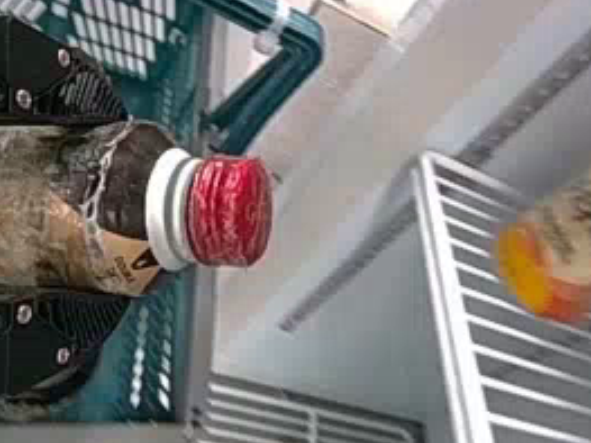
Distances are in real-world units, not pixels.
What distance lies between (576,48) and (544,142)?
0.235ft

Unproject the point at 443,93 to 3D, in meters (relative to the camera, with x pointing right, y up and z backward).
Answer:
(0.094, 0.082, -0.309)

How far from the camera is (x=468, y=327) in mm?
255

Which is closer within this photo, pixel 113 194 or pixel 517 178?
pixel 113 194

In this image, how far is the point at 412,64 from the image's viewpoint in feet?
0.970

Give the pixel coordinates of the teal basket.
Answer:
(180,306)

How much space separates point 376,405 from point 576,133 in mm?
504

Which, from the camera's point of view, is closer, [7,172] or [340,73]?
[7,172]

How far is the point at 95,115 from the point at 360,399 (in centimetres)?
61.9

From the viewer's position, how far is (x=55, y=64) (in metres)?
0.145

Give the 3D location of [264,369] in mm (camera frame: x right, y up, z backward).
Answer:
(-41, -190, -633)

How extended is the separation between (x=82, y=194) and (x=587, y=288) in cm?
24.6

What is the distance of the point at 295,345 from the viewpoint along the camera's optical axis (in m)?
0.579

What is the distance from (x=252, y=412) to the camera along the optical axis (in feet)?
2.123

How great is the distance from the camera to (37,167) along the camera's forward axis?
0.163 m

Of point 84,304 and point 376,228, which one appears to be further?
point 376,228

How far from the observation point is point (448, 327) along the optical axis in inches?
10.07

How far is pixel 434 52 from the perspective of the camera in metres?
0.289
